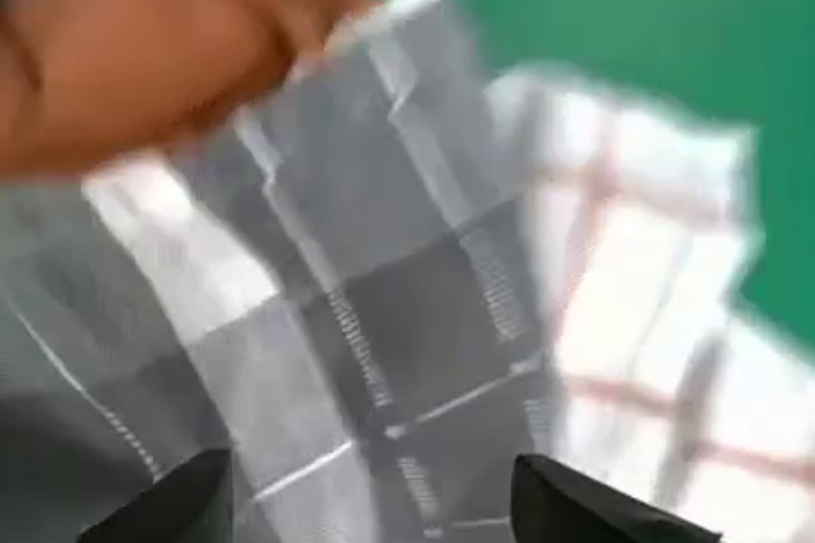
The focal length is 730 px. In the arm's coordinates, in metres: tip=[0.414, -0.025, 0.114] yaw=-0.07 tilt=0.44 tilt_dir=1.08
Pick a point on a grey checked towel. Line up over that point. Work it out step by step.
Grey checked towel: pixel (320, 334)
Spot straight below the gripper: (270, 433)
Gap right in the image ≈ 0.000 m
Gap up in the image ≈ 0.025 m
Image right, in the arm's axes = (cos(yaw), sin(yaw)) = (cos(-0.07), sin(-0.07)) = (0.998, -0.070)
Image up, in the arm's axes = (-sin(yaw), cos(yaw)) = (0.070, 0.998)
Move = gap right · image right + gap up · image up = 0.000 · (0.998, -0.070) + 0.025 · (0.070, 0.998) = (0.002, 0.025) m
New position = tip + move = (0.414, -0.025) + (0.002, 0.025) = (0.416, 0.000) m
Distance to move = √(0.002² + 0.025²) = 0.025 m
Lined up already (within 0.02 m)? 0.025 ≥ 0.02, so no
